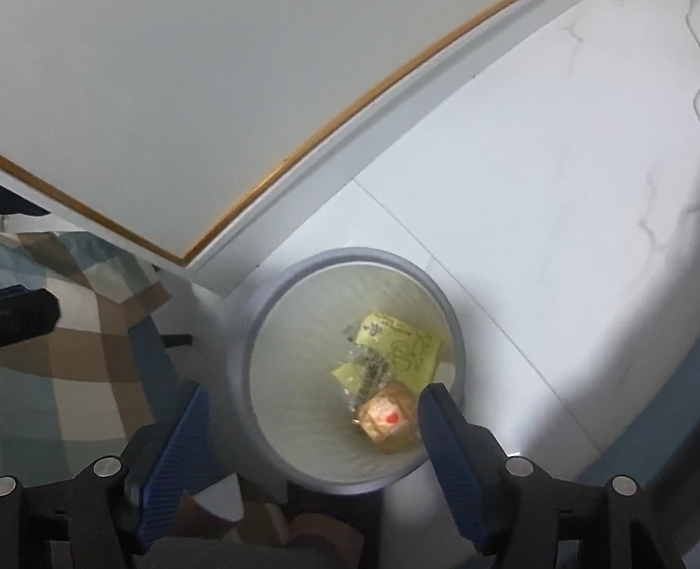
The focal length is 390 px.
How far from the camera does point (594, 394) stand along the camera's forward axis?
39.7cm

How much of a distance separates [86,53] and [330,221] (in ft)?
1.437

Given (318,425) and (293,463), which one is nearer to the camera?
(293,463)

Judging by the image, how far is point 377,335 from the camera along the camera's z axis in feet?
1.399

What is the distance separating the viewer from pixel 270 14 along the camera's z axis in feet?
1.097

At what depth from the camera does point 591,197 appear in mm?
471

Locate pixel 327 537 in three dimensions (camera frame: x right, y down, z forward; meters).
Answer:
(-0.020, 0.279, 0.361)

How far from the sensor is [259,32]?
1.133 feet

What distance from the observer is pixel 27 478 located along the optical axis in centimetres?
18.2

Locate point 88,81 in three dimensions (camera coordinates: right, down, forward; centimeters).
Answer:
(-24.4, -19.6, 26.9)

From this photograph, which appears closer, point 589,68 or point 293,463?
point 293,463

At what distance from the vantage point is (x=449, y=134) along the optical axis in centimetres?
58.7

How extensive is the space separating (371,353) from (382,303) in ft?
0.212

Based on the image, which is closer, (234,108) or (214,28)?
(214,28)

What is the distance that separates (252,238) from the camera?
576 mm

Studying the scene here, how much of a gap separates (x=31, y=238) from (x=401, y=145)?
568 millimetres

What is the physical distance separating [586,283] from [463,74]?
0.402m

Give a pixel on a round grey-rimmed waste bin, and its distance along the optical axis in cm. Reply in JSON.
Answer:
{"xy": [258, 329], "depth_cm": 34.0}
